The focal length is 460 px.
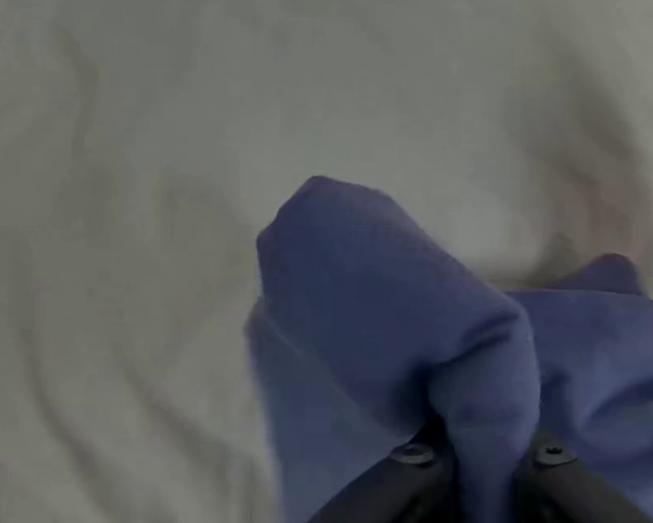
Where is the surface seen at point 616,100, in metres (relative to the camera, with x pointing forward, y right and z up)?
(0.324, 0.244, 0.142)

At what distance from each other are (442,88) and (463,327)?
0.259 metres

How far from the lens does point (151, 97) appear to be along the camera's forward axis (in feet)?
0.980

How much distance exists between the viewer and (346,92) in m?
0.307

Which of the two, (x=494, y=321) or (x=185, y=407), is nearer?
(x=494, y=321)

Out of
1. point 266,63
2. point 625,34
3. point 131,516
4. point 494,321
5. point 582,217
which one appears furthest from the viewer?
point 625,34

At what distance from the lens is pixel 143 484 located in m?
0.229

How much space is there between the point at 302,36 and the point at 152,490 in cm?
30.9

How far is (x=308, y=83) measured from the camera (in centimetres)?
30.8

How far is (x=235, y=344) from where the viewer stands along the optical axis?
0.254 m

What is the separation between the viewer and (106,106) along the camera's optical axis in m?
0.296

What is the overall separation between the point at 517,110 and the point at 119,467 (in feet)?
1.160

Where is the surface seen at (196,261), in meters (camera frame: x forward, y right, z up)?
(0.267, -0.076, -0.001)

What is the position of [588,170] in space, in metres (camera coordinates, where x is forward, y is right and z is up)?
(0.298, 0.193, 0.068)

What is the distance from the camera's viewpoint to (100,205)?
275 mm

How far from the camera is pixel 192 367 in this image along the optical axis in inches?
9.84

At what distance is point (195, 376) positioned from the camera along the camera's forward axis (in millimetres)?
248

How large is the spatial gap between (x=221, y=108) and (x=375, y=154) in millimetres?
109

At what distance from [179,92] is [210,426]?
0.211m

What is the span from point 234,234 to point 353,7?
0.204 meters

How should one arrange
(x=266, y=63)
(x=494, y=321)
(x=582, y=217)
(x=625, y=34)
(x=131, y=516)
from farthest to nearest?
(x=625, y=34), (x=266, y=63), (x=582, y=217), (x=131, y=516), (x=494, y=321)

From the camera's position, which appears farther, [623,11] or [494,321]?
[623,11]

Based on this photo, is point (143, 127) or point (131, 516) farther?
point (143, 127)
